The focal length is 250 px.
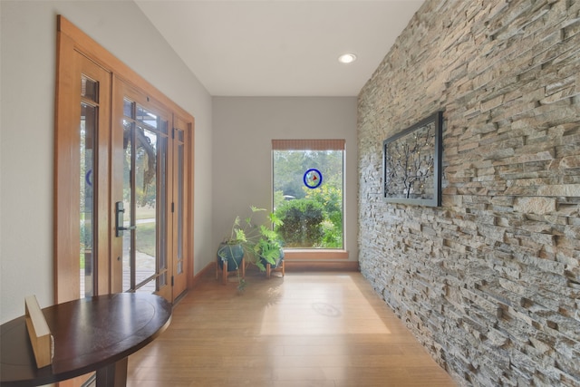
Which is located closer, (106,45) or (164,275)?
(106,45)

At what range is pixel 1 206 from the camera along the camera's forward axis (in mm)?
1072

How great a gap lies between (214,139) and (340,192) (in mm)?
2174

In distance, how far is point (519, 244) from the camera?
3.83 feet

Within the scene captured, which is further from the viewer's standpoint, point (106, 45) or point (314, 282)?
point (314, 282)

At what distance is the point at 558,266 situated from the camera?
1.01 meters

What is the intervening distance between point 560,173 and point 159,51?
9.67ft

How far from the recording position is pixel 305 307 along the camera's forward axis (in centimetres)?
262

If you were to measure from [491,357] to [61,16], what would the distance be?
293 cm

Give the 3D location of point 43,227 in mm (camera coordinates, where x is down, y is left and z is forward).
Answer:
(175, 1252, 1247)

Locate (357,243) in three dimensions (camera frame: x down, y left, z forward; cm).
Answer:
(78, -105, 383)

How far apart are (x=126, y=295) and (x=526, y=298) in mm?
1893

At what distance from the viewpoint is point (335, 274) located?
12.1ft

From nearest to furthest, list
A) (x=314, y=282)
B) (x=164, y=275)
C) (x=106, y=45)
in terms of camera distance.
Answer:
(x=106, y=45) < (x=164, y=275) < (x=314, y=282)

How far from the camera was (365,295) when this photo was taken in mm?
2920

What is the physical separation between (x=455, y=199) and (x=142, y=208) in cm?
244

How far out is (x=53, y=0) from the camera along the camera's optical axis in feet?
4.23

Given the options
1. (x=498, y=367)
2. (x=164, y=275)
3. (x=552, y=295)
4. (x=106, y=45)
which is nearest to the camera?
(x=552, y=295)

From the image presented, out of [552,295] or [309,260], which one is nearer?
[552,295]

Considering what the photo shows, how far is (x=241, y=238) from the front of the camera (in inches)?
132

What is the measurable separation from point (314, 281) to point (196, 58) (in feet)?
10.2

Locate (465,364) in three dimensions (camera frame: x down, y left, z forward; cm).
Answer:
(105, -108, 151)

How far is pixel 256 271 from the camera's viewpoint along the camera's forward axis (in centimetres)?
379
